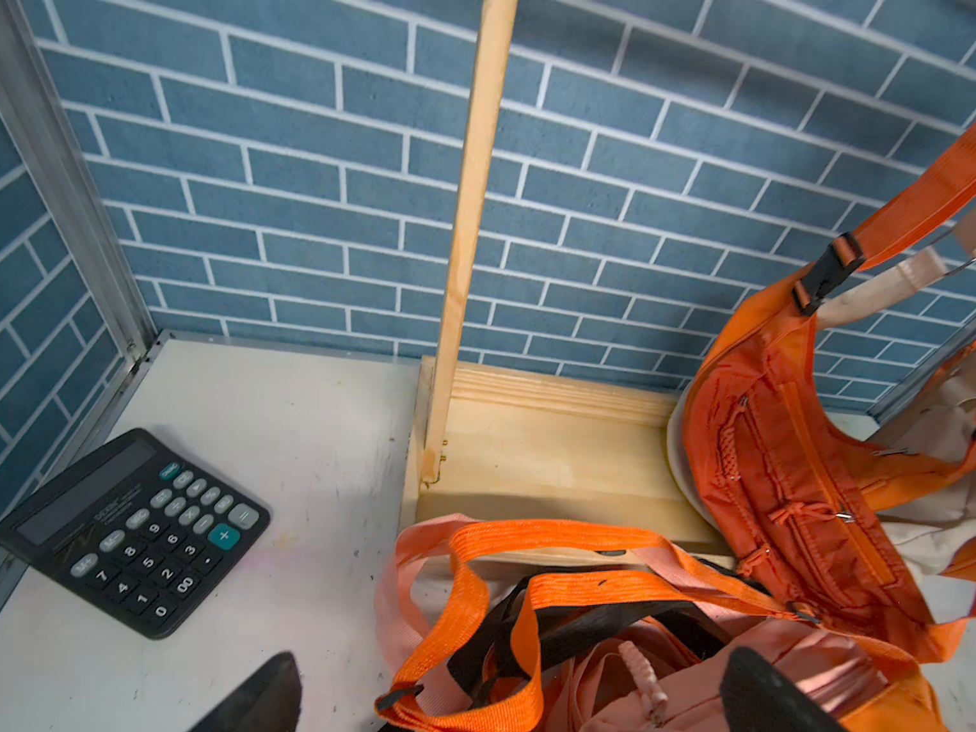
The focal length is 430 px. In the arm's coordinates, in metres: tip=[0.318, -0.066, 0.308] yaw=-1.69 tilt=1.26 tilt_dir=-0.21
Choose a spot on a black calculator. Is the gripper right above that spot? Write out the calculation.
Black calculator: pixel (135, 532)
Where the gripper would land: below the picture
Offset right in the picture ≈ -0.238 m
Offset up in the picture ≈ 0.149 m
Picture right, in the arm's axes = (cos(yaw), sin(yaw)) = (cos(-1.69), sin(-1.69)) = (-0.119, -0.993)
Picture up, in the arm's axes = (-sin(yaw), cos(yaw)) = (0.993, -0.119)
Move = offset right * picture right + offset up * picture up = -0.238 * (-0.119, -0.993) + 0.149 * (0.993, -0.119) = (0.176, 0.219) m
Goal = tip + move = (0.318, -0.066) + (0.176, 0.219) = (0.494, 0.153) m
Length of the move = sqrt(0.176^2 + 0.219^2) = 0.281 m
Lined up (within 0.02 m)? 0.281 >= 0.02, so no
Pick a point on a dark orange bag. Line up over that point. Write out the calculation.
Dark orange bag: pixel (796, 478)
Where the gripper would land: below the picture
Offset right in the picture ≈ 0.342 m
Offset up in the picture ≈ 0.228 m
Picture right, in the arm's axes = (cos(yaw), sin(yaw)) = (cos(-1.69), sin(-1.69)) = (-0.119, -0.993)
Picture up, in the arm's axes = (-sin(yaw), cos(yaw)) = (0.993, -0.119)
Move = offset right * picture right + offset up * picture up = 0.342 * (-0.119, -0.993) + 0.228 * (0.993, -0.119) = (0.186, -0.367) m
Goal = tip + move = (0.318, -0.066) + (0.186, -0.367) = (0.504, -0.433) m
Length of the move = sqrt(0.186^2 + (-0.367)^2) = 0.411 m
Already lined up (within 0.02 m)? 0.411 >= 0.02, so no
